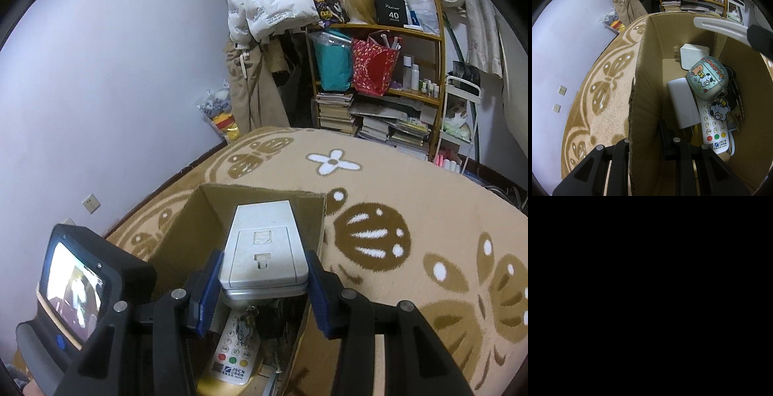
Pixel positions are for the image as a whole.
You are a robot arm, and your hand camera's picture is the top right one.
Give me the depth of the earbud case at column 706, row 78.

4.0 in.

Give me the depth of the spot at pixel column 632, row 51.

9.5 in.

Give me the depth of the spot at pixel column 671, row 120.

5.8 in.

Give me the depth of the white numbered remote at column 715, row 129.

3.9 in.

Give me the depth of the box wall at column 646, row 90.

3.2 in.

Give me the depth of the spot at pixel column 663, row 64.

7.4 in.

